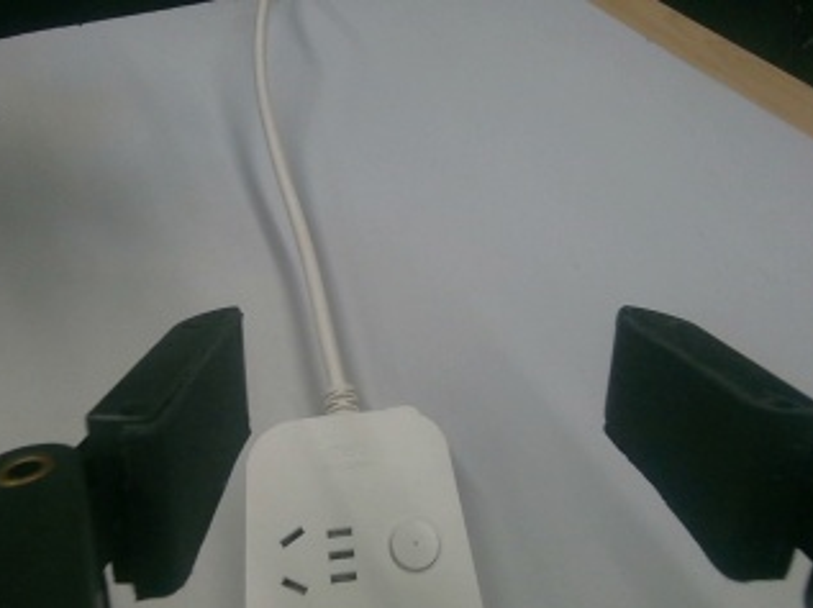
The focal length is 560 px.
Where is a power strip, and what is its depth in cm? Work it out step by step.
Location: (365, 527)
Edges: (247, 510), (460, 510)
Size in pixels = 460 - 247 = 213 px
Physical size ≈ 6.7 cm
Depth = focal length × physical size / size in pixels = 560 × 6.7 / 213 = 17.6 cm
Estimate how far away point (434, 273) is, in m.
0.28
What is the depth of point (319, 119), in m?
0.35
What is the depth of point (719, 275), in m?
0.29
